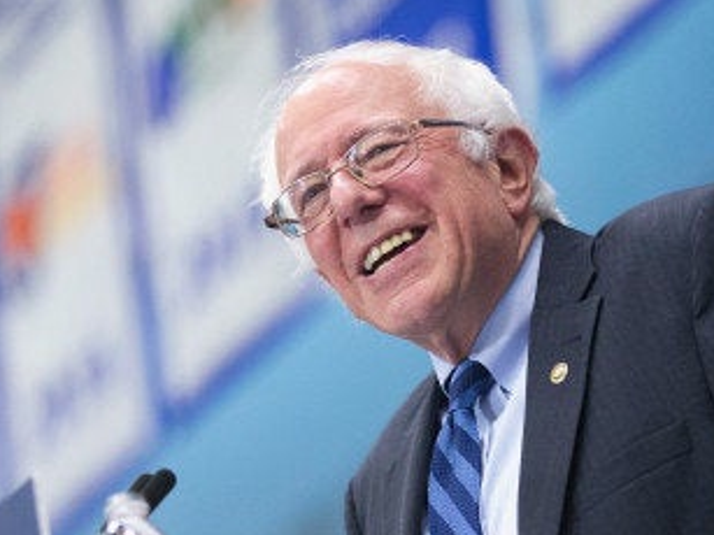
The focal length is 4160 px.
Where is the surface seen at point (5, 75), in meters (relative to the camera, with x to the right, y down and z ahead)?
(-0.82, -0.45, 9.74)

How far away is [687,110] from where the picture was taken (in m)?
6.85

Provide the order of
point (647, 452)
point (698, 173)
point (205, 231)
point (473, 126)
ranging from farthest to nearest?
point (205, 231)
point (698, 173)
point (473, 126)
point (647, 452)

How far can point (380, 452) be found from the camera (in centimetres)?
502

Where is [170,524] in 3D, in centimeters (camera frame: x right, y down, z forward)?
(-38, 52, 850)

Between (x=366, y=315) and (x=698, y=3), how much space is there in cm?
217

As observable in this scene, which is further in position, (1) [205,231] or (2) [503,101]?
(1) [205,231]

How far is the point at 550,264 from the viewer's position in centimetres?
466

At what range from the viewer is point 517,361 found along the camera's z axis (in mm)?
4618

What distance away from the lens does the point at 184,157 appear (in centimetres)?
868

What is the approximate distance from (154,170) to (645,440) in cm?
475

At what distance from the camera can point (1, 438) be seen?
916 cm

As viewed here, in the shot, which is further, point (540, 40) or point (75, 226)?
point (75, 226)

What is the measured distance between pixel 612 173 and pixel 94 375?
6.67ft

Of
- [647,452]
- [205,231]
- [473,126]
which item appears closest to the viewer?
[647,452]

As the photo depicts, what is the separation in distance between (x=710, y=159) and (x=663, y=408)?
106 inches

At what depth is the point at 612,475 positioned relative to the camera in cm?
410

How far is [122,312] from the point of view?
8.81 m

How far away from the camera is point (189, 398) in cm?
851

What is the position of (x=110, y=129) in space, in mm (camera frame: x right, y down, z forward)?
(-538, -302, 9090)

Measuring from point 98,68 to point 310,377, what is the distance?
1.50m

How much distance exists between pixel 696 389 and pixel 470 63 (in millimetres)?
1134

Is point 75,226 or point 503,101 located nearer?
point 503,101
